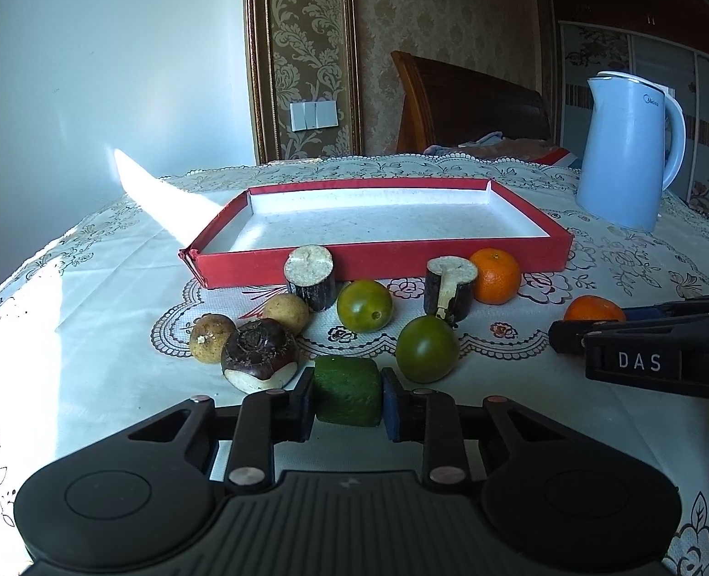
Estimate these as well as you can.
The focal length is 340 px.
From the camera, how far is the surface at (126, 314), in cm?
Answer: 23.0 cm
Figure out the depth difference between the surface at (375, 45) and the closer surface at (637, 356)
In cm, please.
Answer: 96.7 cm
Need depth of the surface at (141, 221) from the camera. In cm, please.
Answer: 43.2 cm
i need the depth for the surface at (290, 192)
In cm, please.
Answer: 40.0 cm
